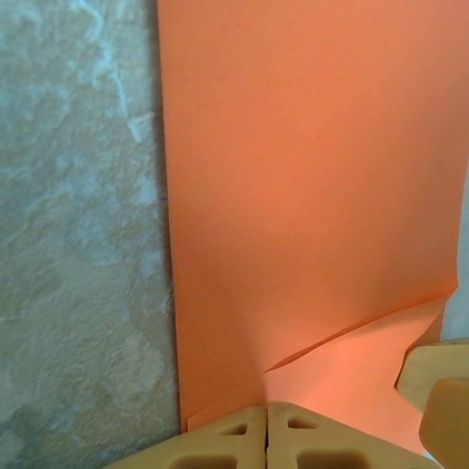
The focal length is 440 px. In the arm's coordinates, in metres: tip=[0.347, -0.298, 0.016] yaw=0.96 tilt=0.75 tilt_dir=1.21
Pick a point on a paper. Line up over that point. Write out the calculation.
Paper: pixel (320, 178)
Spot straight below the gripper: (261, 420)
Gap right in the picture ≈ 0.014 m
Gap up in the picture ≈ 0.051 m
Picture right, in the arm's axes = (cos(yaw), sin(yaw)) = (cos(0.96), sin(0.96)) = (0.574, 0.819)
Picture up, in the arm's axes = (-sin(yaw), cos(yaw)) = (-0.819, 0.574)
Move = gap right × picture right + gap up × picture up = 0.014 × (0.574, 0.819) + 0.051 × (-0.819, 0.574) = (-0.034, 0.041) m
Target = tip + move = (0.347, -0.298) + (-0.034, 0.041) = (0.313, -0.257) m
Length of the move = √((-0.034)² + 0.041²) = 0.053 m
Already lined up (within 0.02 m)? 0.053 ≥ 0.02, so no
